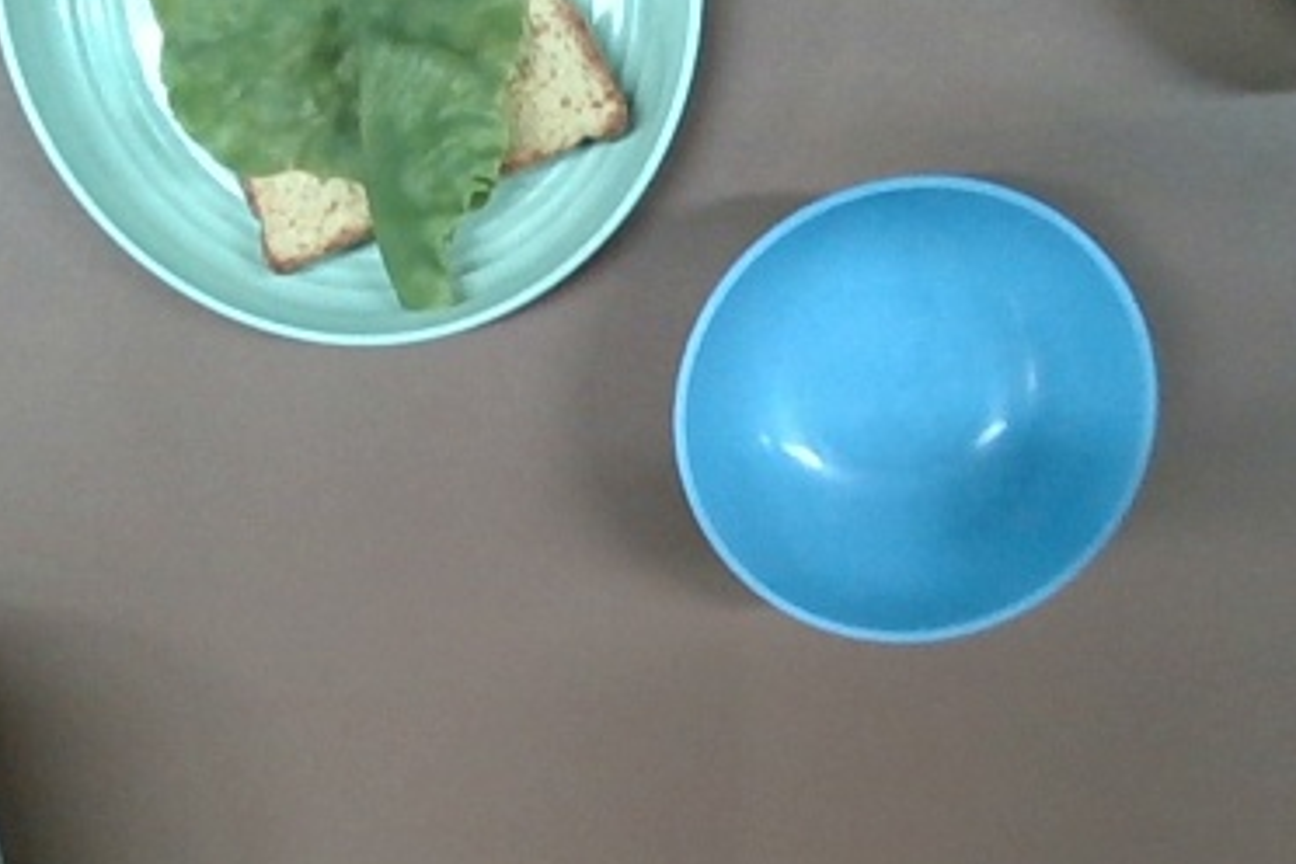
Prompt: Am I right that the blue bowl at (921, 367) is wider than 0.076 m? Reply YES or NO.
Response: YES

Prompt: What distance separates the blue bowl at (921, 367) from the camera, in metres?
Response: ~0.428 m

